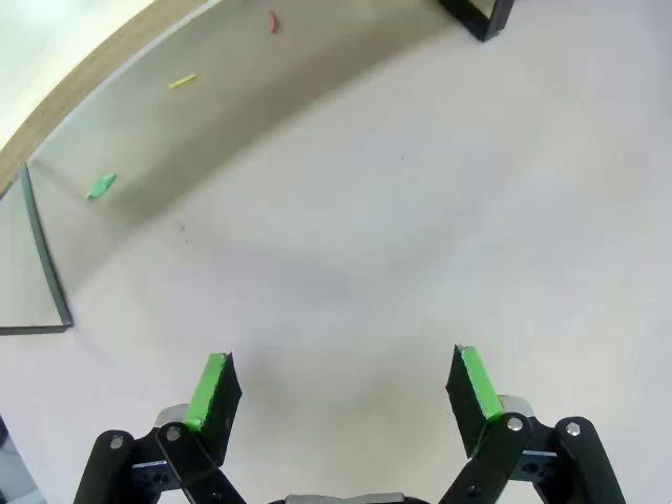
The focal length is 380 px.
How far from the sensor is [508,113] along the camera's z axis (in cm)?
23.1

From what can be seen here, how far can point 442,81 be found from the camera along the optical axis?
0.24 meters

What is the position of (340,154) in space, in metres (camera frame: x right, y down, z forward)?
(0.002, -0.068, 0.243)

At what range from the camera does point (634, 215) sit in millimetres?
214

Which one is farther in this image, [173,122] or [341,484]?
[173,122]

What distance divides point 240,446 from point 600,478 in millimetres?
227

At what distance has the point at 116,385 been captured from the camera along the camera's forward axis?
9.82 inches

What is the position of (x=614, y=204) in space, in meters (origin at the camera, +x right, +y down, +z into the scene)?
(0.195, -0.038, 0.217)

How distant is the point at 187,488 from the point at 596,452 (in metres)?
0.10

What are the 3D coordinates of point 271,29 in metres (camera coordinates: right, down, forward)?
(-0.052, -0.179, 0.258)

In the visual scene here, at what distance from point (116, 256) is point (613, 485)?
1.021 feet

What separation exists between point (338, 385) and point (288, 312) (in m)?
0.06

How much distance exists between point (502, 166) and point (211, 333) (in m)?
0.22

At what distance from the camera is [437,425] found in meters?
0.22

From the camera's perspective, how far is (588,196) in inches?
8.68

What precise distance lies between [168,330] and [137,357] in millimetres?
37

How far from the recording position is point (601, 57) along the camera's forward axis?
8.86 inches

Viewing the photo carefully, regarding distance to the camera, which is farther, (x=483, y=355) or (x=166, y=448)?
(x=483, y=355)

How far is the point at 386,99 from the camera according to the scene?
242 mm

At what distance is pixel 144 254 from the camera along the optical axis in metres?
0.25

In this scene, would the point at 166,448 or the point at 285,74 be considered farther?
the point at 285,74
